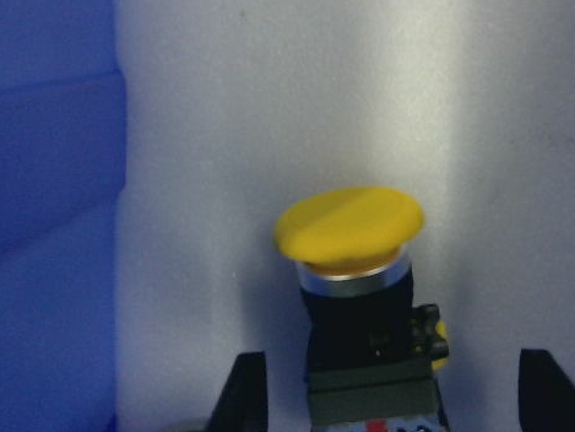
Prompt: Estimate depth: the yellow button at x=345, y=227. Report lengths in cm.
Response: Somewhere near 14.4 centimetres.

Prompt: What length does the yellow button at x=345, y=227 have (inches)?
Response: It's about 1.6 inches long.

